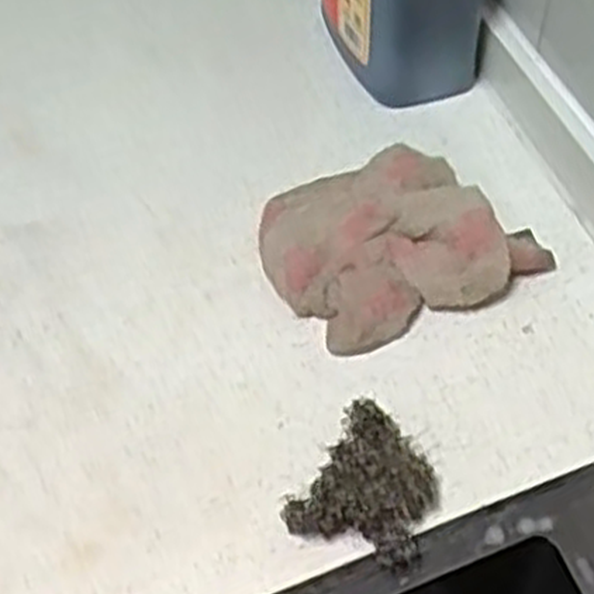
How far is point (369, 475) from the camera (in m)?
0.49
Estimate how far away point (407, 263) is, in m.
0.60
